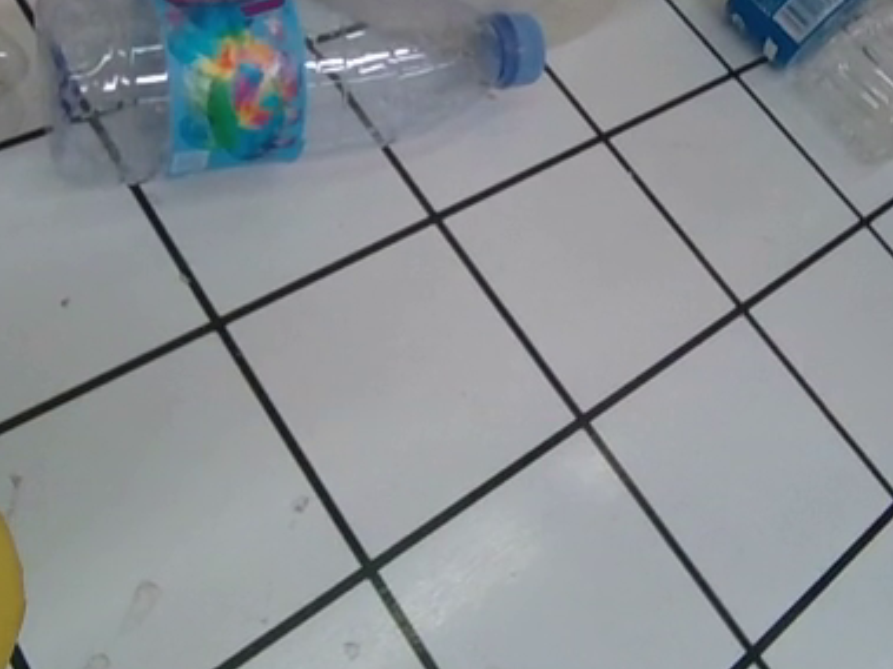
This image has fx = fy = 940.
### If the blue-labelled bottle at (281, 74) were pulled directly toward the small dark-blue-labelled bottle at (832, 29), would it move to the right or left in the image?
right

### From the camera's view, is it untrue that the blue-labelled bottle at (281, 74) is not to the left of the small dark-blue-labelled bottle at (832, 29)?
yes

### Towing the blue-labelled bottle at (281, 74) and the small dark-blue-labelled bottle at (832, 29) away from the lens together, is the small dark-blue-labelled bottle at (832, 29) the trailing one?
no

### A time-of-flight sensor at the camera times light round trips. Which gives the shorter round trip: the blue-labelled bottle at (281, 74) or the small dark-blue-labelled bottle at (832, 29)?
the blue-labelled bottle

